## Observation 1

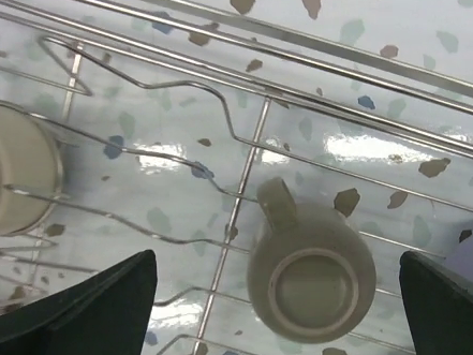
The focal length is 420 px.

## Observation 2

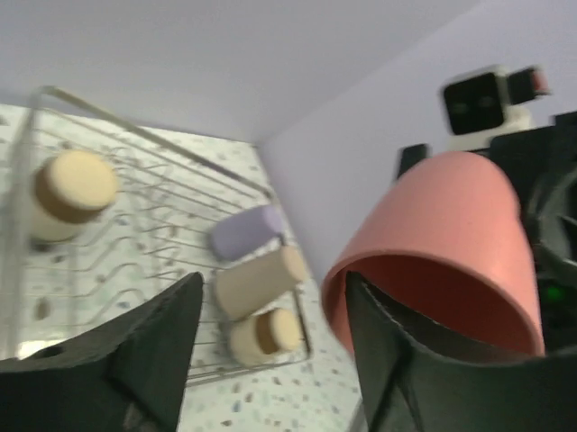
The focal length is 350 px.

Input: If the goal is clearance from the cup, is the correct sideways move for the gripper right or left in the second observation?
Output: left
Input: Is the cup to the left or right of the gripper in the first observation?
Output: right
